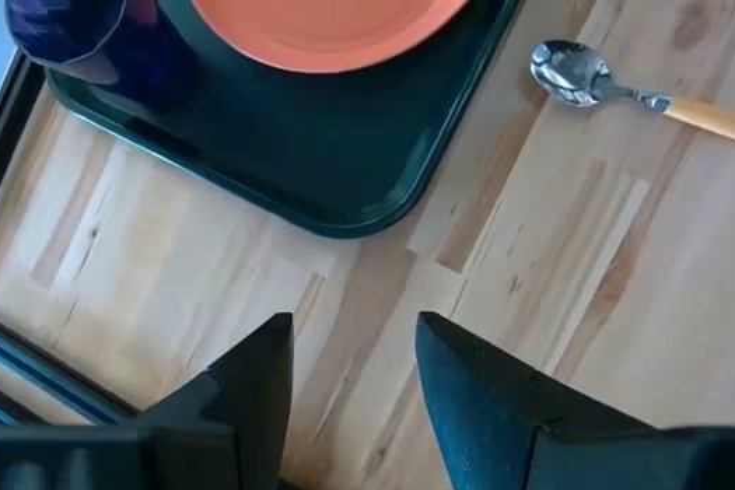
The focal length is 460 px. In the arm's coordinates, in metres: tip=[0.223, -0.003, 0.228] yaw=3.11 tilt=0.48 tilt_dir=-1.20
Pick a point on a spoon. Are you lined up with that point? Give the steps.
Spoon: pixel (570, 69)
Where the gripper would land: (398, 307)
Error right in the picture ≈ 0.122 m
Error up in the picture ≈ 0.164 m
Picture right, in the arm's axes = (cos(yaw), sin(yaw)) = (cos(3.11), sin(3.11)) = (-1.000, 0.032)
Picture up, in the arm's axes = (-sin(yaw), cos(yaw)) = (-0.032, -1.000)
Move = error right × picture right + error up × picture up = 0.122 × (-1.000, 0.032) + 0.164 × (-0.032, -1.000) = (-0.127, -0.160) m
Goal = tip + move = (0.223, -0.003) + (-0.127, -0.160) = (0.096, -0.163) m
Length of the move = √((-0.127)² + (-0.160)²) = 0.204 m
Lined up (within 0.02 m)? 0.204 ≥ 0.02, so no
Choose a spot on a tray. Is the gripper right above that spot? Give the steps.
Tray: pixel (321, 144)
Where the gripper would land: (398, 307)
Error right in the picture ≈ -0.057 m
Error up in the picture ≈ 0.128 m
Picture right, in the arm's axes = (cos(yaw), sin(yaw)) = (cos(3.11), sin(3.11)) = (-1.000, 0.032)
Picture up, in the arm's axes = (-sin(yaw), cos(yaw)) = (-0.032, -1.000)
Move = error right × picture right + error up × picture up = -0.057 × (-1.000, 0.032) + 0.128 × (-0.032, -1.000) = (0.053, -0.130) m
Goal = tip + move = (0.223, -0.003) + (0.053, -0.130) = (0.276, -0.133) m
Length of the move = √(0.053² + (-0.130)²) = 0.140 m
Lined up (within 0.02 m)? 0.140 ≥ 0.02, so no
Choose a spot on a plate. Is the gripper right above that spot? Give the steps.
Plate: pixel (303, 35)
Where the gripper would land: (398, 307)
Error right in the picture ≈ -0.070 m
Error up in the picture ≈ 0.215 m
Picture right, in the arm's axes = (cos(yaw), sin(yaw)) = (cos(3.11), sin(3.11)) = (-1.000, 0.032)
Picture up, in the arm's axes = (-sin(yaw), cos(yaw)) = (-0.032, -1.000)
Move = error right × picture right + error up × picture up = -0.070 × (-1.000, 0.032) + 0.215 × (-0.032, -1.000) = (0.063, -0.217) m
Goal = tip + move = (0.223, -0.003) + (0.063, -0.217) = (0.286, -0.220) m
Length of the move = √(0.063² + (-0.217)²) = 0.226 m
Lined up (within 0.02 m)? 0.226 ≥ 0.02, so no
